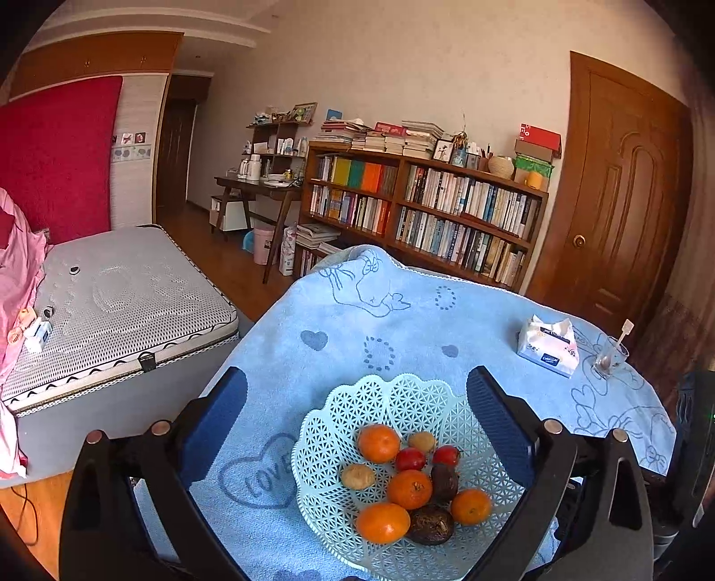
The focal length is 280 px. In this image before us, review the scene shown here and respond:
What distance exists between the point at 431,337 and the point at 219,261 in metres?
2.402

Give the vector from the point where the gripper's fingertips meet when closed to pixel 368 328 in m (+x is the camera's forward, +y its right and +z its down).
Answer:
(0.279, 0.020, 0.019)

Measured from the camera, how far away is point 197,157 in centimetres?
397.6

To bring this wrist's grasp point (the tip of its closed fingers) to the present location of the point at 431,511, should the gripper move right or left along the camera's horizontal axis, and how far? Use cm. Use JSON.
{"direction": "right", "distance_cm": 6.4}

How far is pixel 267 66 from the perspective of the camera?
2341mm

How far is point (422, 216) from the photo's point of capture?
1.521 meters

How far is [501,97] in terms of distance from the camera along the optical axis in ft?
3.590

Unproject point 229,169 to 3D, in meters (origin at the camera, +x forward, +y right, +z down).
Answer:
(3.207, -1.714, -1.680)

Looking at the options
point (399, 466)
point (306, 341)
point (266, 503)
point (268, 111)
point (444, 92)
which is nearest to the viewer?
point (266, 503)

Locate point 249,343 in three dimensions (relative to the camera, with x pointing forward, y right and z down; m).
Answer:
(0.310, -0.126, 0.060)

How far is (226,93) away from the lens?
3.050 meters

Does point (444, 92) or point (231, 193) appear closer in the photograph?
point (444, 92)

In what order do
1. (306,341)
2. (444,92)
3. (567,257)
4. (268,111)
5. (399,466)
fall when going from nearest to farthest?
(399,466) → (306,341) → (567,257) → (444,92) → (268,111)

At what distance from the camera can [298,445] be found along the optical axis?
0.184 meters

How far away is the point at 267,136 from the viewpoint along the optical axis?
2.419 meters

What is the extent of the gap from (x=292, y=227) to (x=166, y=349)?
1.584 m

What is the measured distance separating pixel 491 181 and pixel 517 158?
19.9 centimetres

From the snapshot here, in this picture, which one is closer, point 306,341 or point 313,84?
point 306,341

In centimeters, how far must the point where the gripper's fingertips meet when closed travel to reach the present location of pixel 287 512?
14.6

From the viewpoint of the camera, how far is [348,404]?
0.252m

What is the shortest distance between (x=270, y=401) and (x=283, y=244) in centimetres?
209.4

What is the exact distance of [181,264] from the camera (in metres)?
1.303

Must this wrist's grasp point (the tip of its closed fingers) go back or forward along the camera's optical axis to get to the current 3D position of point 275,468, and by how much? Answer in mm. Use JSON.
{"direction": "forward", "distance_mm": 52}

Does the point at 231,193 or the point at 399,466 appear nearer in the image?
the point at 399,466

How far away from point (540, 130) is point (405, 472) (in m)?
1.526

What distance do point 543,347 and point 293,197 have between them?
2.006 m

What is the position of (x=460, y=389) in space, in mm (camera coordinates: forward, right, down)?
(342, 145, 133)
